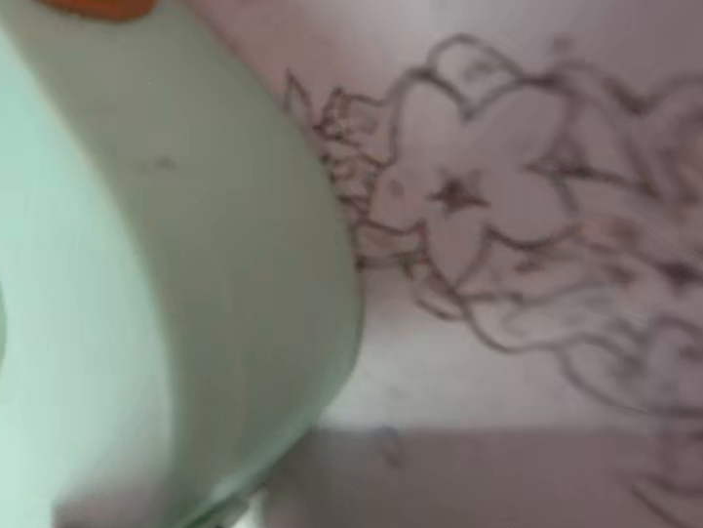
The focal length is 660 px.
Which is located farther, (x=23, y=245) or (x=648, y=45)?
(x=23, y=245)

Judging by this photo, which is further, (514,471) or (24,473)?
(24,473)

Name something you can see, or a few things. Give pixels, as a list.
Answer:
- closed case (153, 256)

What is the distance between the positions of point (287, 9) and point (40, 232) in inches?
1.52

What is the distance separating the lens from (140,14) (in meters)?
0.08

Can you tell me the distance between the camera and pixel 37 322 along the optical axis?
80mm

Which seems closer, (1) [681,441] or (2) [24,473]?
(1) [681,441]

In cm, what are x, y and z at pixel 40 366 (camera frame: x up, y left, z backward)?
(-1.3, 4.2, -8.3)

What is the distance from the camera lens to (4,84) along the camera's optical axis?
0.229 ft

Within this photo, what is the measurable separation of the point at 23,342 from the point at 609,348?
0.07m

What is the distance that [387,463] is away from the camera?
8.6cm

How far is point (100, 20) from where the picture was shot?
0.07 metres

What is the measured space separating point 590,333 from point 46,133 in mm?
56

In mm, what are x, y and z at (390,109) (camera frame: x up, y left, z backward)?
(15, -3, -71)

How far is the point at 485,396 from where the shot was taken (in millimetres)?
75

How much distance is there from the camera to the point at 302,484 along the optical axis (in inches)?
3.80

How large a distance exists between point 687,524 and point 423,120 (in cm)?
3.8

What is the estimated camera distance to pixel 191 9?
0.08m
